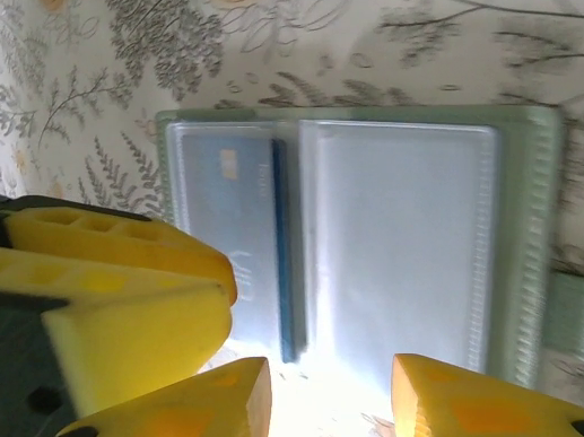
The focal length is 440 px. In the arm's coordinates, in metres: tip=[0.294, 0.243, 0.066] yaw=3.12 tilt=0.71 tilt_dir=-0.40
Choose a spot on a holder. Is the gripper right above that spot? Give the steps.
Holder: at (526, 244)
Where the gripper would land: (426, 306)
Offset right in the picture ~ 0.024 m
Offset up in the picture ~ 0.021 m
Picture right, in the arm's axes = (cos(yaw), sin(yaw)) = (cos(3.12), sin(3.12)) = (-1.000, 0.022)
Picture up, in the arm's axes = (-sin(yaw), cos(yaw)) = (-0.022, -1.000)
Move = offset right * picture right + offset up * picture up = 0.024 * (-1.000, 0.022) + 0.021 * (-0.022, -1.000) = (-0.024, -0.020) m
Goal = tip + move = (0.294, 0.243) + (-0.024, -0.020) = (0.270, 0.223) m
Distance to move = sqrt((-0.024)**2 + (-0.020)**2) = 0.031 m
Lined up (within 0.02 m)? 0.031 >= 0.02, so no
